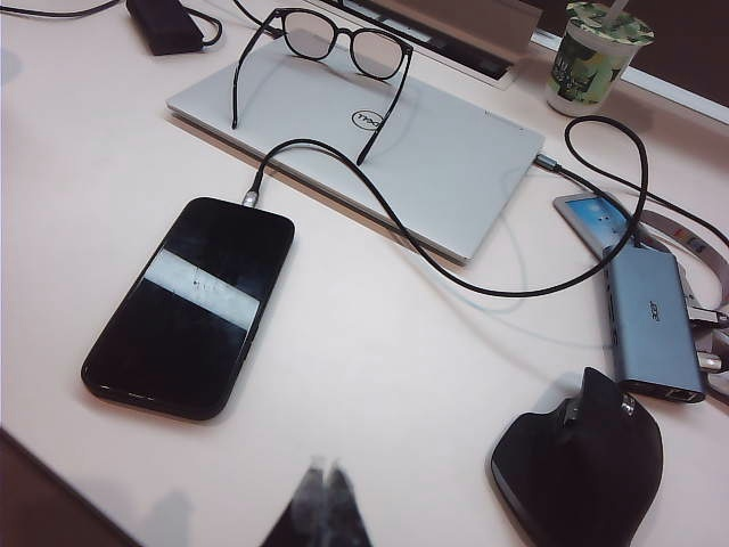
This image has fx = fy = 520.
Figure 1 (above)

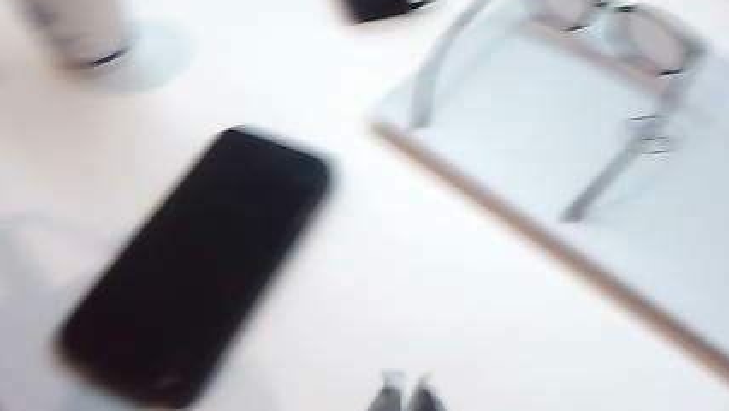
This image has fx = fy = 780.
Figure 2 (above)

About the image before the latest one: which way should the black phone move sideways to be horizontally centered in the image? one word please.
right
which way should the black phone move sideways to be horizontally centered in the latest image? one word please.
right
